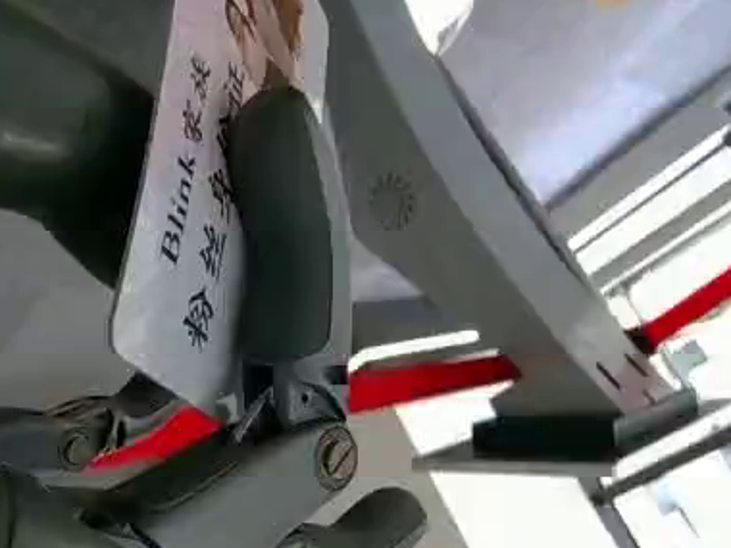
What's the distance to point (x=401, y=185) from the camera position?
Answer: Estimated at 1.39m.
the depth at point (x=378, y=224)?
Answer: 1.42m or so.
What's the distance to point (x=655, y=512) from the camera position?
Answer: Maybe 3.81m.
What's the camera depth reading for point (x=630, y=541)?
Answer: That's 3.82m.
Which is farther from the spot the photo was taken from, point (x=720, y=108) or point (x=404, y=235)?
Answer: It would be point (x=720, y=108).
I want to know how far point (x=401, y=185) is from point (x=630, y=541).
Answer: It comes to 2.99m.
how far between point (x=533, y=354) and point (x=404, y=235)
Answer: Somewhere around 0.29m.
